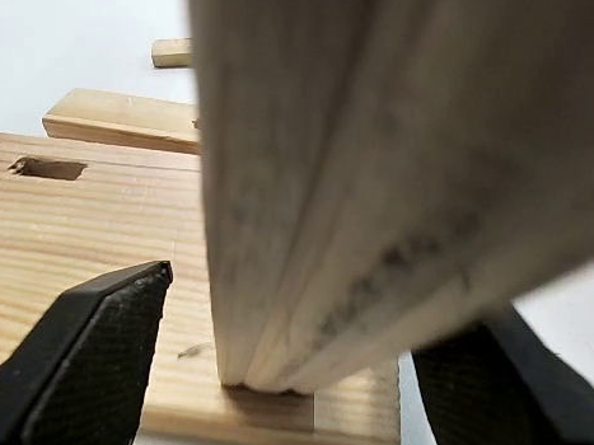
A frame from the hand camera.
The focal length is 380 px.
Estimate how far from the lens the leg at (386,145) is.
I'd estimate 5.5 centimetres.
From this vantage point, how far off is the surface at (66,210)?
The depth is 17.8 centimetres.
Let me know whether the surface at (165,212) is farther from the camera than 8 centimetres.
yes
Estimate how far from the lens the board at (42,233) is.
The camera is 16.9 centimetres from the board at (42,233).
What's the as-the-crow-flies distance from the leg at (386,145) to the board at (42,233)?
Roughly 17.2 centimetres.
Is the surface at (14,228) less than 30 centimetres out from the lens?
yes
